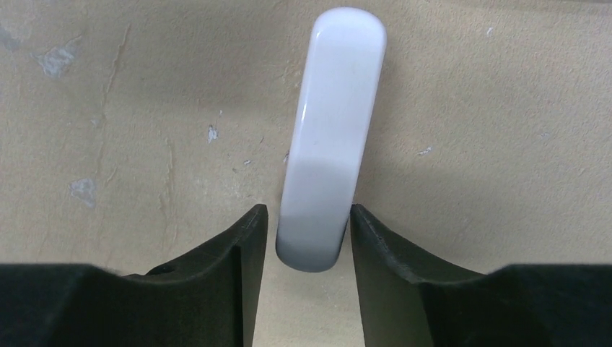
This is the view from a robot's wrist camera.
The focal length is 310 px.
> what depth is the surface at x=364, y=75 at
I need it in inches. Just the number.
4
> Please report the distance between the lens and the surface at x=214, y=115. I need it in inches. Just the number.
6
> What distance separates the surface at x=284, y=217 from the camera in inches? Just the number.
5
> Out of the surface at x=200, y=150 and the surface at x=488, y=60, which is closer in?
surface at x=488, y=60
> Give me the range from the camera to the surface at x=503, y=196. I need it in inches. Just the number.
6
> camera to the surface at x=578, y=35 distance pls
I need it in inches. Just the number.
5
> How far do you reckon the surface at x=364, y=75 is from the surface at x=503, y=196 in inches? Just the number.
4
> So how far is the surface at x=284, y=217 from the surface at x=488, y=60 in inches? Just the number.
5
